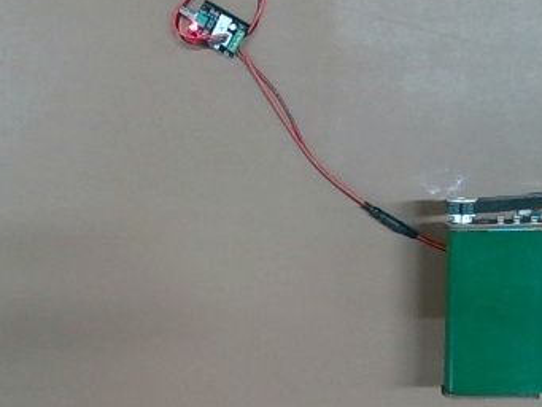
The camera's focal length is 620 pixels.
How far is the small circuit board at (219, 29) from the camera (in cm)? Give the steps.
True size ≈ 4.8 cm
Endpoints: (195, 16), (241, 41)
Size in pixels = √((241 − 195)² + (41 − 16)²) = 52 px
Distance from the camera = focal length × true size ÷ size in pixels = 620 × 4.8 ÷ 52 = 57.2 cm
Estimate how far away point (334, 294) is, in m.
0.611
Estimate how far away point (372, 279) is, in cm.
60.6
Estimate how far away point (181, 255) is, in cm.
61.4
